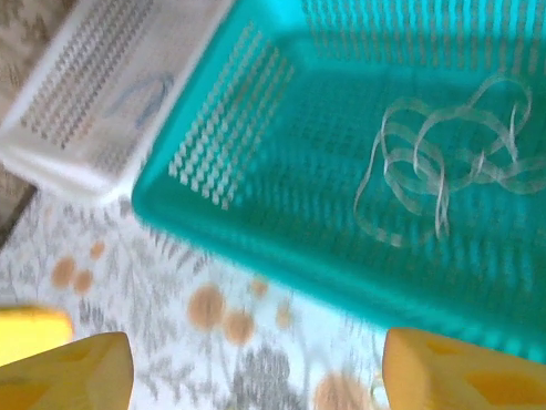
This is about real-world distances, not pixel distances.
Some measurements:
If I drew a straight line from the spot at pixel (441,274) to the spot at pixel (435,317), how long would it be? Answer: roughly 0.087 m
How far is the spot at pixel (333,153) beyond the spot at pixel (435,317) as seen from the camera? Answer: 0.159 m more distance.
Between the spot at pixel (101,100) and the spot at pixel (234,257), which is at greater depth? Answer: I think the spot at pixel (101,100).
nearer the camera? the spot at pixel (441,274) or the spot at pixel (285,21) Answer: The nearer one is the spot at pixel (441,274).
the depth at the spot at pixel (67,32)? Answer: Close to 0.530 m.
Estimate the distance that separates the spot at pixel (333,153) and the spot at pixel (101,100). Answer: 0.360 m
